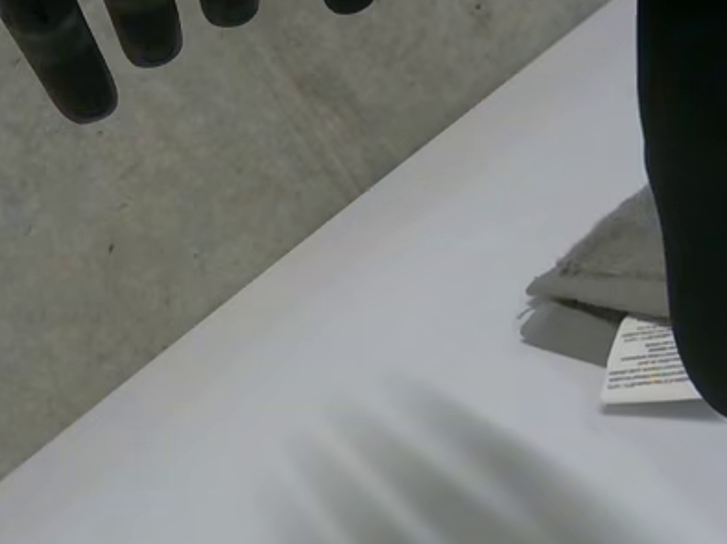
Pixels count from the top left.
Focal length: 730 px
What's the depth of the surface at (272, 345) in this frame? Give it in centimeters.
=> Depth: 52 cm.
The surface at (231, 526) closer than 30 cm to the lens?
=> no
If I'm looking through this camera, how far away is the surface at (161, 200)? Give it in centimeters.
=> Its depth is about 64 cm.
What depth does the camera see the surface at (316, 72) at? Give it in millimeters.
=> Roughly 671 mm from the viewpoint.
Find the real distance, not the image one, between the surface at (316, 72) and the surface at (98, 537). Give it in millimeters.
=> Just about 435 mm.
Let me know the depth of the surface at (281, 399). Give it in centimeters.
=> The camera is 44 cm from the surface at (281, 399).
